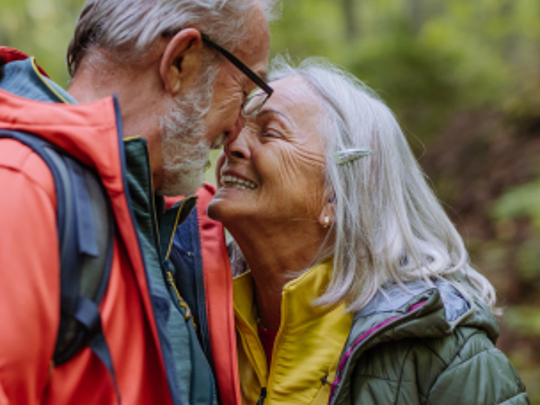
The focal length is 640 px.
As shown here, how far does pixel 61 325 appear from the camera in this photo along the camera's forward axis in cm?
125

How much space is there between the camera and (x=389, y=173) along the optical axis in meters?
2.38

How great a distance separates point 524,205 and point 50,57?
23.0 feet

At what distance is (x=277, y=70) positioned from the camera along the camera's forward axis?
2649mm

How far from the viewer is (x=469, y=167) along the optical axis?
9.92 meters

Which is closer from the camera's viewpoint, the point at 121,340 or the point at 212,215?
the point at 121,340

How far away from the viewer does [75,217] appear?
1295 millimetres

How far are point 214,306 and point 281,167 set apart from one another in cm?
56

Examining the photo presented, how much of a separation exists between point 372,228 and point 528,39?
12.7 meters

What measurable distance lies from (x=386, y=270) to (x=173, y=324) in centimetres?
91

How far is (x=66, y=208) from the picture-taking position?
1289 mm

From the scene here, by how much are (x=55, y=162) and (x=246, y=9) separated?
84 cm

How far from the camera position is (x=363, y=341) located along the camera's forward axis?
6.07ft

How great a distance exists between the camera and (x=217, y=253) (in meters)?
2.22

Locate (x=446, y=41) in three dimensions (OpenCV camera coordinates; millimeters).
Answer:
(2847, -2590, 10838)

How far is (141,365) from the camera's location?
1.38 metres

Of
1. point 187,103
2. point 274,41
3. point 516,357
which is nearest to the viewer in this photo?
point 187,103

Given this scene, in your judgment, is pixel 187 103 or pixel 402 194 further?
pixel 402 194

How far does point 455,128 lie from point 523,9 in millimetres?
3701

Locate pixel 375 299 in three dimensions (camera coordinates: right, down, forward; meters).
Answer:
(0.34, 0.32, 2.09)

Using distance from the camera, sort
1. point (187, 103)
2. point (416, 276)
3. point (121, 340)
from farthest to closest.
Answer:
point (416, 276) > point (187, 103) > point (121, 340)

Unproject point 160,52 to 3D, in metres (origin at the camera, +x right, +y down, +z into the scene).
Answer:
(-0.30, -0.41, 1.77)

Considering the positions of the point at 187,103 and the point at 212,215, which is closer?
the point at 187,103
